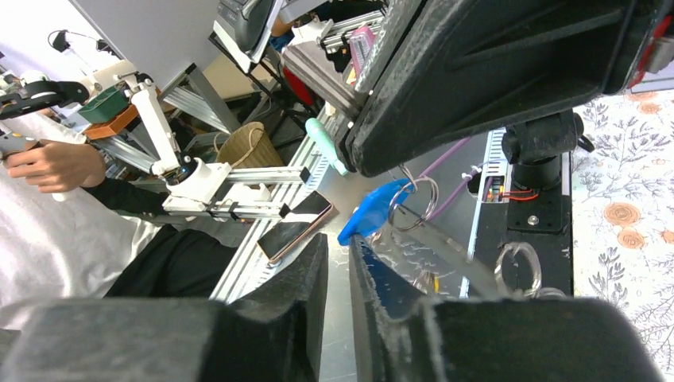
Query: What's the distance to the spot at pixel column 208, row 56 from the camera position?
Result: 216.6 centimetres
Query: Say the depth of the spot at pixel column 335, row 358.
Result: 48.7 centimetres
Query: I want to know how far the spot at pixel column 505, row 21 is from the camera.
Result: 9.0 centimetres
